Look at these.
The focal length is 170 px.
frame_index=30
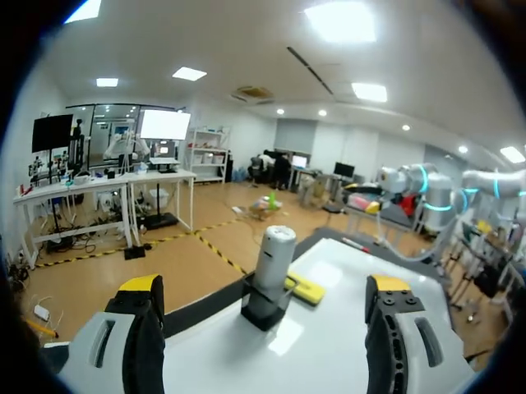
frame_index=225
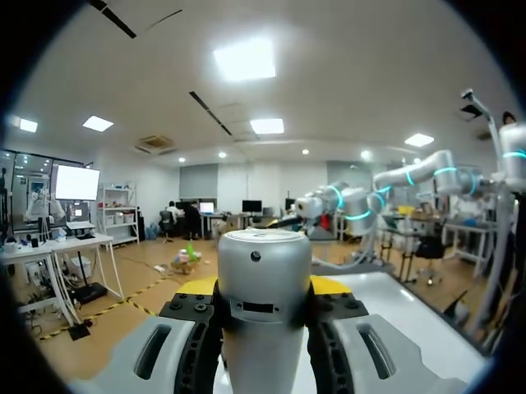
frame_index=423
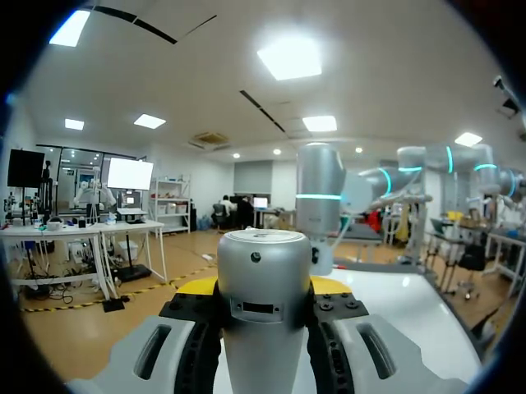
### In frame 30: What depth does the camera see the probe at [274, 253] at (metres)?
0.23 meters.

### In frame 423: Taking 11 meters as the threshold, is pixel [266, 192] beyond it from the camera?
No

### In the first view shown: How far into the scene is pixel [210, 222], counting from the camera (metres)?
I'd estimate 2.41 meters.

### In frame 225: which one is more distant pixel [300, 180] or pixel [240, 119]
Pixel [300, 180] sits farther back.

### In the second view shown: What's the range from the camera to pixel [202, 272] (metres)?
About 2.45 meters.

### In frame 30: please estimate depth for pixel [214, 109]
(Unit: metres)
I'd say 4.31 meters.

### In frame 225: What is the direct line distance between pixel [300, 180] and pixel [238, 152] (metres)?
Somewhere around 1.93 meters.

